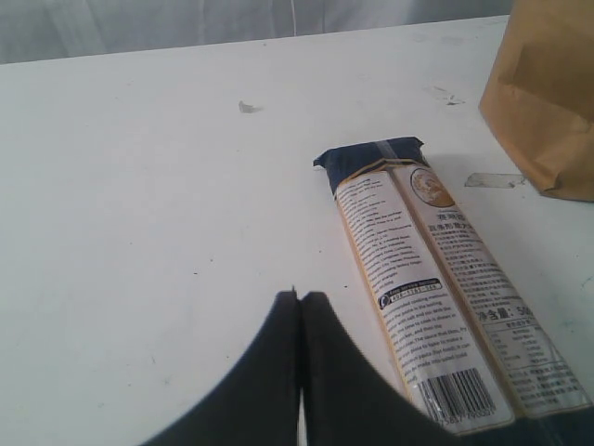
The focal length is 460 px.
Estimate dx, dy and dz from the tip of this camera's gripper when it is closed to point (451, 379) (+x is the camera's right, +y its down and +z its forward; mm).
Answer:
(75, 55, 107)

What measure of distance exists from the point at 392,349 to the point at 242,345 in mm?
88

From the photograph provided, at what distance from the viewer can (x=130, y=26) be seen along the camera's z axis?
70.8cm

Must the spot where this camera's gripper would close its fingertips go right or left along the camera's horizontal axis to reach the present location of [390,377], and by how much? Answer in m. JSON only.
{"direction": "right", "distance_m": 0.051}

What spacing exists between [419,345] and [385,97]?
0.343 metres

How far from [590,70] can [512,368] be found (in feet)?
0.703

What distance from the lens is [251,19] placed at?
0.732 meters

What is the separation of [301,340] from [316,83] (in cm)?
49.8

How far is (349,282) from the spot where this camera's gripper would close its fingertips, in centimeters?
19.6

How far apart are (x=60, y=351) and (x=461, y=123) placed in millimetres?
404

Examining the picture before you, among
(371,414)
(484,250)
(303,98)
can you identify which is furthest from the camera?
(303,98)

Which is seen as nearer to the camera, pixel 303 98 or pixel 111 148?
pixel 111 148

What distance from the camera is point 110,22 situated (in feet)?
2.298

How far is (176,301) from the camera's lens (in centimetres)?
30.5

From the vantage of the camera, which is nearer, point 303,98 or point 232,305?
point 232,305

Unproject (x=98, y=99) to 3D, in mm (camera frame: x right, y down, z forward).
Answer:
(-234, -122, 547)

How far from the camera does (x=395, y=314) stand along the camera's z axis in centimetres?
26.1

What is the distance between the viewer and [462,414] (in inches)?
8.47

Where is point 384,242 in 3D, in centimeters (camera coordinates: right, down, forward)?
(5.9, 2.7, 30.0)

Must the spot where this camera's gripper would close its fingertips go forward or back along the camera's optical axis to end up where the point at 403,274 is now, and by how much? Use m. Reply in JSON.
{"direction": "forward", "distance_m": 0.158}

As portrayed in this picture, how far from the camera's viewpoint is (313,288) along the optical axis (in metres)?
0.308

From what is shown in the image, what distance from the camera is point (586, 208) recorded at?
36.2cm

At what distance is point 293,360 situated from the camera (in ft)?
0.277

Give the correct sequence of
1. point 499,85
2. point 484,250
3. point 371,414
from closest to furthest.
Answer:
1. point 371,414
2. point 484,250
3. point 499,85

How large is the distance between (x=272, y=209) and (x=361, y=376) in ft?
0.986

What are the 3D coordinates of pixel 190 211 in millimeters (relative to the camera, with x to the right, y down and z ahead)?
(-87, 7, 378)

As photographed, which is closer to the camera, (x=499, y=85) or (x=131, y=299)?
(x=131, y=299)
